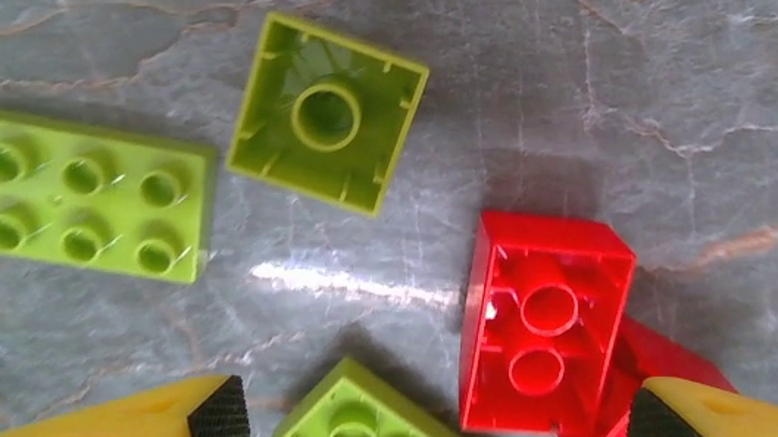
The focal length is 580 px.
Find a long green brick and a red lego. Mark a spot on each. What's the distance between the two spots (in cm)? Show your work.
Long green brick: at (72, 194), depth ≈ 12.4 cm
Red lego: at (549, 277), depth ≈ 12.5 cm
Gap across the image ≈ 10.4 cm
Depth gap = 12.5 - 12.4 = 0.1 cm
Distance = √(gap across the image² + depth gap²) = √(10.4² + 0.1²) = 10.4 cm
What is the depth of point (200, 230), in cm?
13.2
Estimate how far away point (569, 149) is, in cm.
13.9
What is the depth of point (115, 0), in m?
0.124
